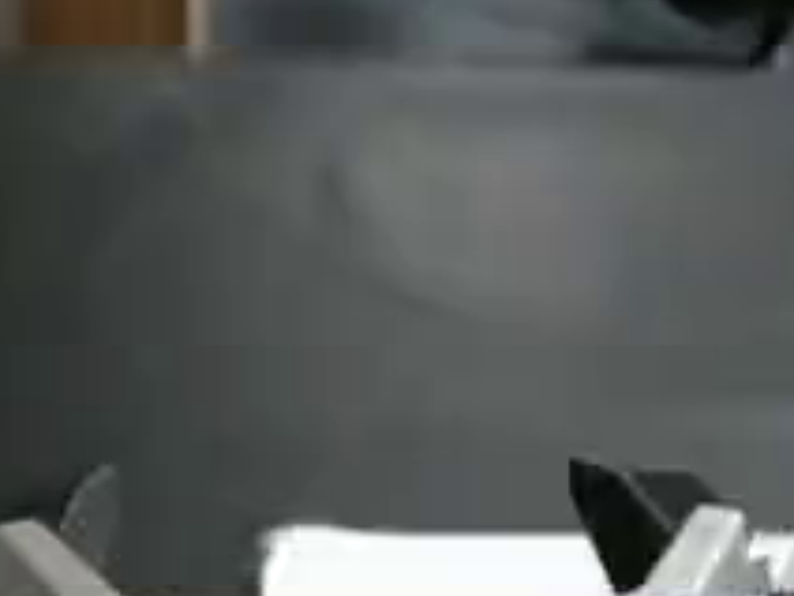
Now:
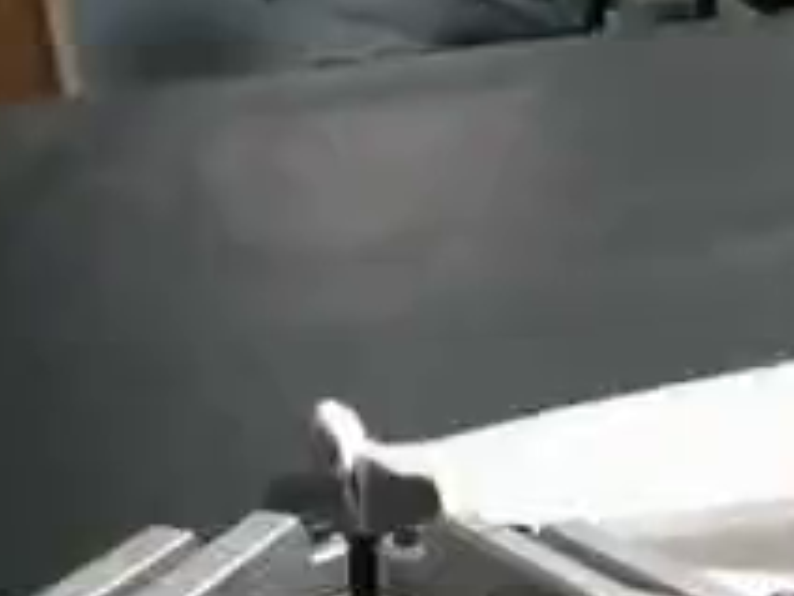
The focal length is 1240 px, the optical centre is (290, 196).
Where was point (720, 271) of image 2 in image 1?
out of view
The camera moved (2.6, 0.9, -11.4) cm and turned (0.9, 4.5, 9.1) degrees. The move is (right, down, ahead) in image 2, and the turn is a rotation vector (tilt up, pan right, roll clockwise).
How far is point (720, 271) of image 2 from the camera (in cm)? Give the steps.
Match in image 1: out of view, so can't triangulate
Depth ≈ 44.4 cm
